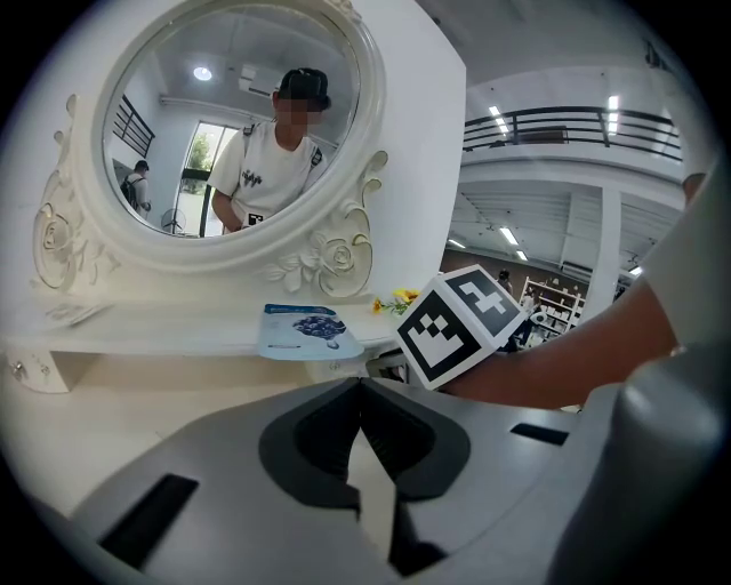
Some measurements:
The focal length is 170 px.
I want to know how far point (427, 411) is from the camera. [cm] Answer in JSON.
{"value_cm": 6.4}
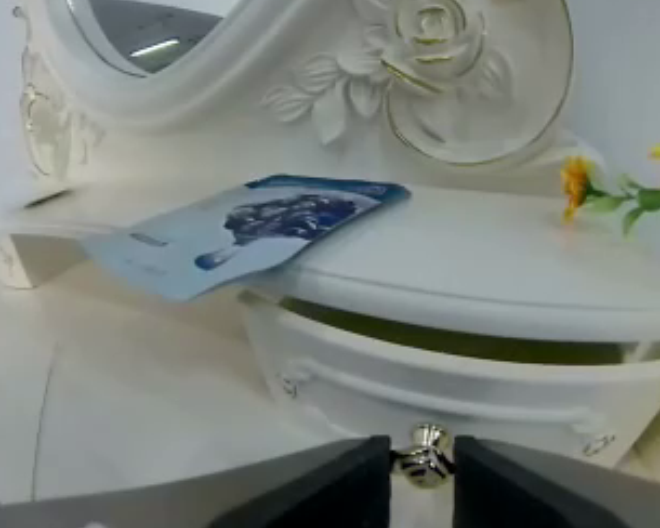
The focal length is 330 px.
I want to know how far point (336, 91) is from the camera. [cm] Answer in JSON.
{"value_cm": 21.3}
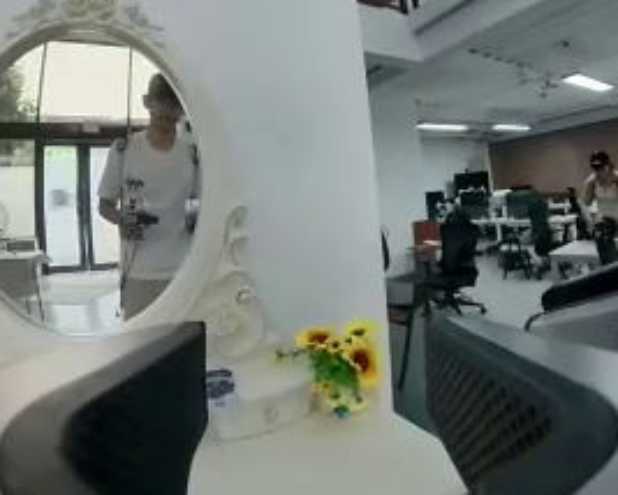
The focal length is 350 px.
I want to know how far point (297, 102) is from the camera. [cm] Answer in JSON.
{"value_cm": 75.9}
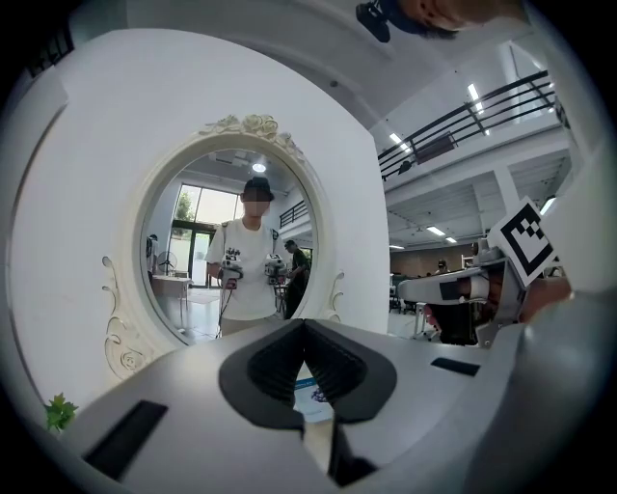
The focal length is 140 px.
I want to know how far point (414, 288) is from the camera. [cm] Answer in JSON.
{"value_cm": 14.2}
